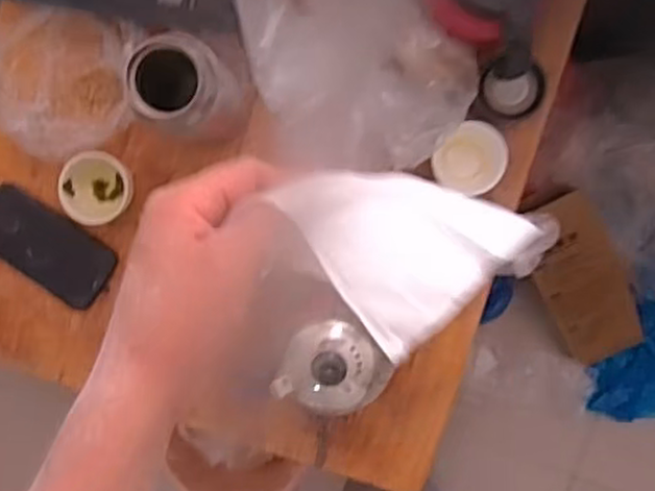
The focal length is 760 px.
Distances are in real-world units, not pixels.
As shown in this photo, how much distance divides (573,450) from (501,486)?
0.145m

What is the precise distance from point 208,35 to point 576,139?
20.91 inches

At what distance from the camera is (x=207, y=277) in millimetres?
349

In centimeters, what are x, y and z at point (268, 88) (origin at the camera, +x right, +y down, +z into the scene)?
(-6.3, -16.8, 81.1)

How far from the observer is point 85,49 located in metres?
0.817

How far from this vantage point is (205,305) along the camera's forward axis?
0.352 metres

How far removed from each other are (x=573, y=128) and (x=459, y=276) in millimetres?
694

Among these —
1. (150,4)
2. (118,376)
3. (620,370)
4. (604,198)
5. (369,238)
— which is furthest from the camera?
(620,370)

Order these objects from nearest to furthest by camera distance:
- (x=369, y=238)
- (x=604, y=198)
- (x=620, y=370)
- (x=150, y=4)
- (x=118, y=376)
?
(x=118, y=376) < (x=369, y=238) < (x=150, y=4) < (x=604, y=198) < (x=620, y=370)

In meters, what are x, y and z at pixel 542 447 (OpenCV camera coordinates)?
(0.391, 0.368, 1.401)

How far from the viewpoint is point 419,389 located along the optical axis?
84.1 centimetres

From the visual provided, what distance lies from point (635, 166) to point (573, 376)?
461mm

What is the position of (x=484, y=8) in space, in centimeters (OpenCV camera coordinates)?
(13.4, -20.3, 65.6)

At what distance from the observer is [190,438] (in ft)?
3.850

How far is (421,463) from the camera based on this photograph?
85.0 cm

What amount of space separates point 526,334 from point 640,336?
195mm

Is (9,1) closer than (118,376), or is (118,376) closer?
(118,376)

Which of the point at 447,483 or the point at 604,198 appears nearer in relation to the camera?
the point at 604,198

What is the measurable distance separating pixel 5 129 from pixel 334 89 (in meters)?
0.352

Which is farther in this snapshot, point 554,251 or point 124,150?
point 554,251

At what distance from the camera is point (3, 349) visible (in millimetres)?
853

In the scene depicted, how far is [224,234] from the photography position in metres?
0.378

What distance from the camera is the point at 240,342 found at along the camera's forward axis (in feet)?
3.004
